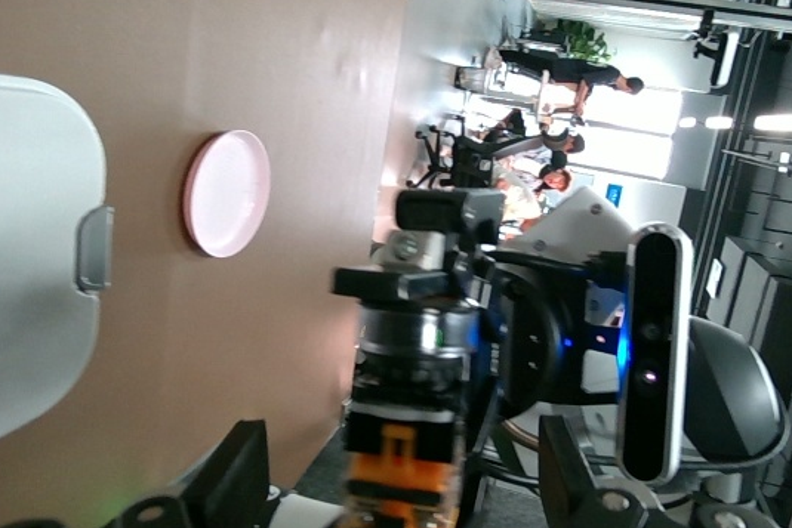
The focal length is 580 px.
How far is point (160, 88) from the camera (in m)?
0.67
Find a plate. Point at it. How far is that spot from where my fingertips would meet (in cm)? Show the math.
Where the fingertips would meet: pixel (405, 439), depth ≈ 16.4 cm
Plate: pixel (227, 178), depth ≈ 83.4 cm
Forward = object depth - fingertip depth = 83.4 - 16.4 = 67.0 cm
Right of the fingertips ≈ -30.2 cm
Down from the fingertips ≈ -12.7 cm
Total distance = √(forward² + right² + down²) = √(67.0² + (-30.2)² + (-12.7)²) = 74.6 cm
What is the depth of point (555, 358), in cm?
24.6
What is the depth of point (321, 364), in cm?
134.3
